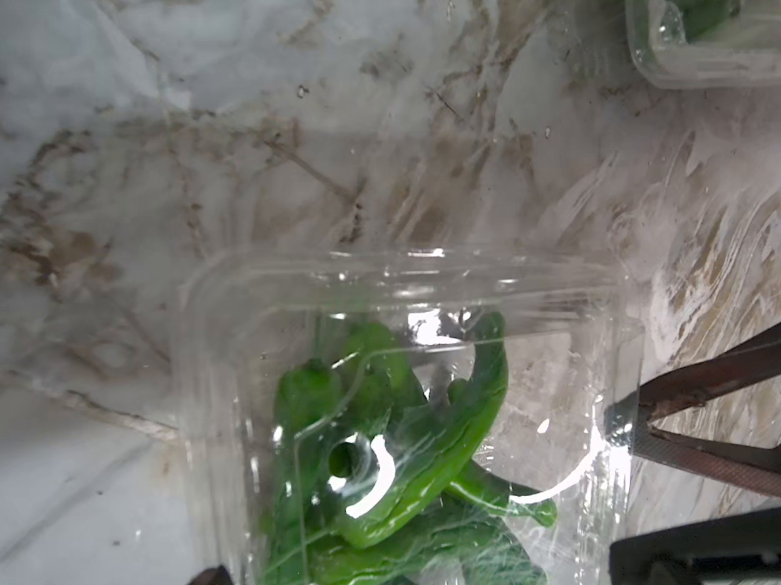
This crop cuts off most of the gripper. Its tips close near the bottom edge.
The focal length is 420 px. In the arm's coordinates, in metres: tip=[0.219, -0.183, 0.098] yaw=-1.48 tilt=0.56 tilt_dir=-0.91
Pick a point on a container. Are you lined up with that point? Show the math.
Container: pixel (558, 374)
Spot straight below the gripper: (380, 492)
Error right in the image ≈ 0.108 m
Error up in the image ≈ 0.014 m
Image right, in the arm's axes = (cos(yaw), sin(yaw)) = (cos(-1.48), sin(-1.48)) = (0.091, -0.996)
Image up, in the arm's axes = (-sin(yaw), cos(yaw)) = (0.996, 0.091)
Move = error right × image right + error up × image up = 0.108 × (0.091, -0.996) + 0.014 × (0.996, 0.091) = (0.024, -0.106) m
Goal = tip + move = (0.219, -0.183) + (0.024, -0.106) = (0.243, -0.289) m
Length of the move = √(0.024² + (-0.106)²) = 0.109 m
Lined up (within 0.02 m)? 0.109 ≥ 0.02, so no
